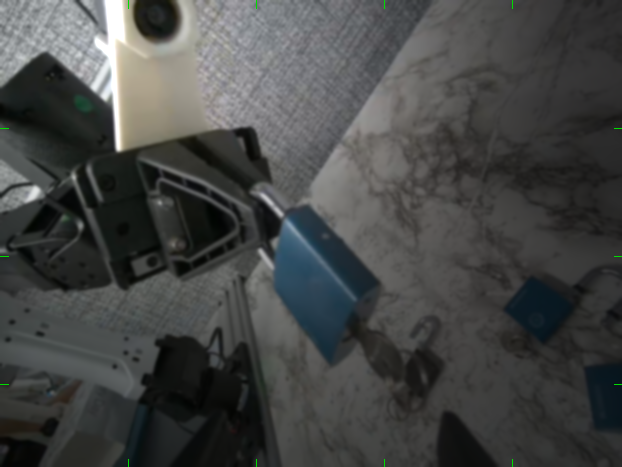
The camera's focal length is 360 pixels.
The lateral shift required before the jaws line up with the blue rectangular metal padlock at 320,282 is 0.4 centimetres to the left.
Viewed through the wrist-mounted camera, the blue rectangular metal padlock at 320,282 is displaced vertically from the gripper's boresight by 2.1 centimetres up.
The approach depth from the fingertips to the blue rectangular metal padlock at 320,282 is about 3.4 centimetres.
